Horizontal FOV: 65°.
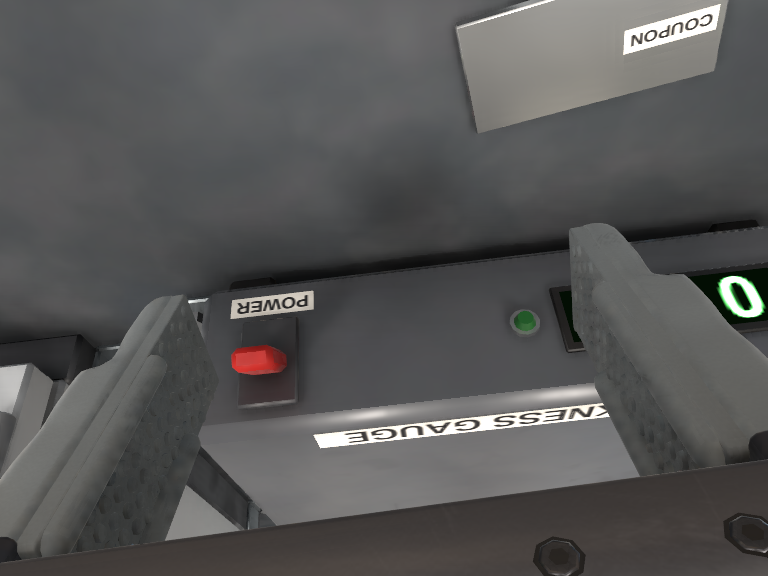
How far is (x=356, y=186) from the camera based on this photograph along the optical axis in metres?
0.219

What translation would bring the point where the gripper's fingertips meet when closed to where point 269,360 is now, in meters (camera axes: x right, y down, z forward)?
(-0.037, 0.018, 0.044)

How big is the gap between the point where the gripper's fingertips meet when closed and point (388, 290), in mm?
83

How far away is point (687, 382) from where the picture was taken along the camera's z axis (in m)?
0.089

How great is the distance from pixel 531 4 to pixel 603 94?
0.042 metres

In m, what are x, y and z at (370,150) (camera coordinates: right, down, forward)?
(-0.005, -0.047, 0.206)

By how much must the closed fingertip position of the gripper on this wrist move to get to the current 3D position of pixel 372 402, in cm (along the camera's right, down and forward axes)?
(-0.4, 3.5, 5.6)

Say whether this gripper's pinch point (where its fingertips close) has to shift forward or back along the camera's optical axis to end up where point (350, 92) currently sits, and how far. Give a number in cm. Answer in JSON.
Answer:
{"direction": "forward", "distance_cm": 3.3}

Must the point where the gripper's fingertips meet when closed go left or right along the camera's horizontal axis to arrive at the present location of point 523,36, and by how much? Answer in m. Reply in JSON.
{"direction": "right", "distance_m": 0.040}

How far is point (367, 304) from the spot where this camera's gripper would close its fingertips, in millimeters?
80

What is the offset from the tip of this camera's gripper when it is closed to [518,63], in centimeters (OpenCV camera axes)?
(4.0, -7.2, 2.5)

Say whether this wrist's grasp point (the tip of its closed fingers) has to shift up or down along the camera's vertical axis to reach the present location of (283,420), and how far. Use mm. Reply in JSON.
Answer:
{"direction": "down", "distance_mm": 41}

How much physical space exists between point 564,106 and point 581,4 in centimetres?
3.4

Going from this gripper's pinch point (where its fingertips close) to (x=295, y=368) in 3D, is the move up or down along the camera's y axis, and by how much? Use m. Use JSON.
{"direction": "down", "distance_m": 0.024}

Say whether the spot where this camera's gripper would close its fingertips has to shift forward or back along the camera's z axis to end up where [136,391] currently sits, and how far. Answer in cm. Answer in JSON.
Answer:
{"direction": "back", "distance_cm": 3.7}

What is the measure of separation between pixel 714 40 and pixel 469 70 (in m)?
0.073

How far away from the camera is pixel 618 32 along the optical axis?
0.567 feet

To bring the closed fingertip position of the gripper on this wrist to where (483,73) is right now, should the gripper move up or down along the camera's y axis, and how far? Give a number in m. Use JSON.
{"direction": "up", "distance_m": 0.070}

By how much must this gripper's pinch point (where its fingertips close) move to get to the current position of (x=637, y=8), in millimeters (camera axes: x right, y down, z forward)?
(71, -83, 14)

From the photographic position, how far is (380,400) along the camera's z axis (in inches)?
8.26
